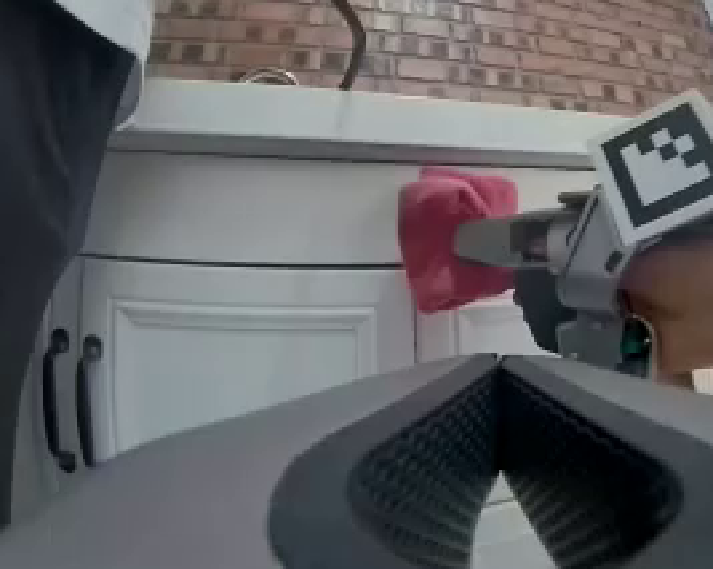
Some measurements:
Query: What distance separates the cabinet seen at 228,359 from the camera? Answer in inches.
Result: Around 14.3 inches
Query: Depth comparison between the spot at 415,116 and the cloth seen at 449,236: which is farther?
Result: The spot at 415,116
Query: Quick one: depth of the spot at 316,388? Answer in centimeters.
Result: Around 36.4 centimeters
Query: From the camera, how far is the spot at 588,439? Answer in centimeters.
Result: Around 7.6 centimeters
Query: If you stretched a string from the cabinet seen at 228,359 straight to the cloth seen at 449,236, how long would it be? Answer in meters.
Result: Around 0.215 meters
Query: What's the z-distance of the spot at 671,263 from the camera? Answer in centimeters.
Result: Around 15.7 centimeters
